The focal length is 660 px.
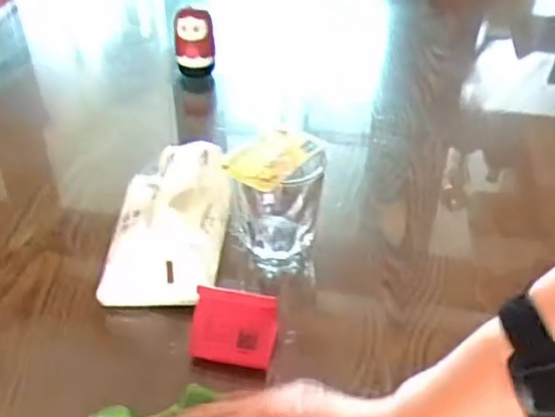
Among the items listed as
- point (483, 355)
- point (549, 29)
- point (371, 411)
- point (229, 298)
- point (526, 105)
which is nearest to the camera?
point (483, 355)

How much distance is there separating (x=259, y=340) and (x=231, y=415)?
0.09 meters

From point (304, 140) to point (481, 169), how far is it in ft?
6.08

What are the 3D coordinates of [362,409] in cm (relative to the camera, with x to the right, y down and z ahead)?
(5.1, 12.0, 39.7)

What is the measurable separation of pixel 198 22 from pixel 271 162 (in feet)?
1.04

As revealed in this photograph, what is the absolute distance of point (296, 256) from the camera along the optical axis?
575 millimetres

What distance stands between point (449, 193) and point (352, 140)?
424mm

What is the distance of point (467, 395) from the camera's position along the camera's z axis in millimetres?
341

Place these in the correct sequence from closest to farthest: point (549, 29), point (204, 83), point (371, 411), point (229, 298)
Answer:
point (371, 411)
point (229, 298)
point (204, 83)
point (549, 29)

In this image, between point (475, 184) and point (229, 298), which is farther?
point (475, 184)

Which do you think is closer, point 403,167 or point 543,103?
point 403,167

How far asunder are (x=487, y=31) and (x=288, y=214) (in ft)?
5.48

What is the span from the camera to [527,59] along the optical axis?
200.0 cm

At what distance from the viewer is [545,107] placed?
2.23 m

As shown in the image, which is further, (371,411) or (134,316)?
(134,316)

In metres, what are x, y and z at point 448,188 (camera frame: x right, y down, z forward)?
(0.590, -0.069, 2.276)

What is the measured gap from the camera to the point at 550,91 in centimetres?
215.0

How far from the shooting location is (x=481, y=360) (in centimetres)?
33.8

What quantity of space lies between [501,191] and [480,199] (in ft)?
0.27

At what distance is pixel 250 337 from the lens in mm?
478

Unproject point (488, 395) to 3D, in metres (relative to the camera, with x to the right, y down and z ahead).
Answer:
(0.106, 0.094, 0.335)

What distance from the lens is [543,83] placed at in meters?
2.12

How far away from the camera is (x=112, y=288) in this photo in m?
0.52
